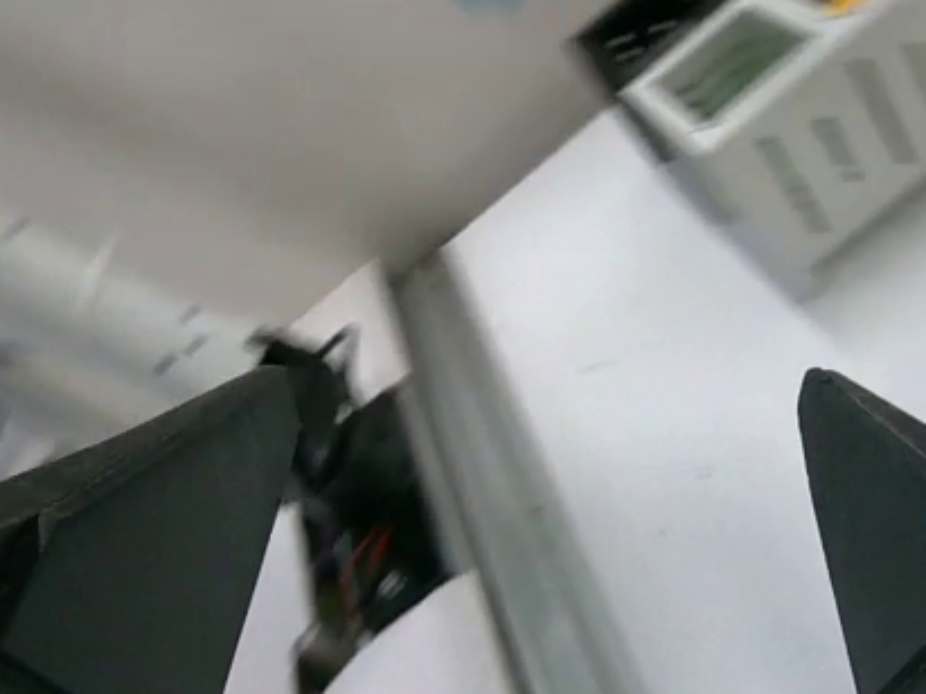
> How far to the left or right of where the gripper is pointing is the white container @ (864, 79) (centimetres)? Count left as positive.
-15.3
> Please estimate how far the white container lies ahead of the gripper tips along its pointing axis. Answer in centimetres.
29.4
